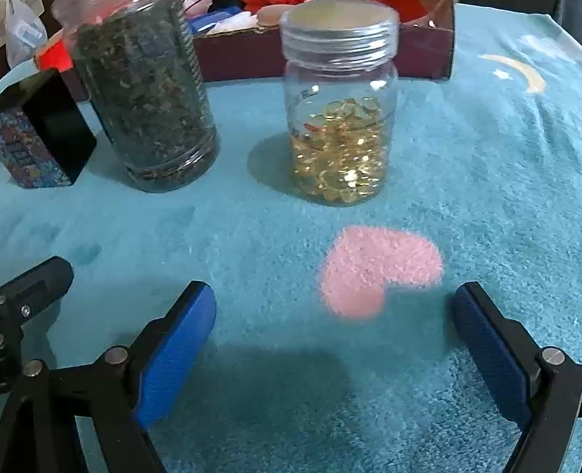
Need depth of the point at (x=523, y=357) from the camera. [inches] Roughly 2.5in
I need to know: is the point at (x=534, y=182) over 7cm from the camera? Yes
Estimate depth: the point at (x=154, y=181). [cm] Roughly 15.9cm
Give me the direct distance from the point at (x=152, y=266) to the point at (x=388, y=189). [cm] Roughly 11.1cm
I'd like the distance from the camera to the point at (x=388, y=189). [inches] Roughly 5.7in
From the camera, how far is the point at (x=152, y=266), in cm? Roughly 13.7cm
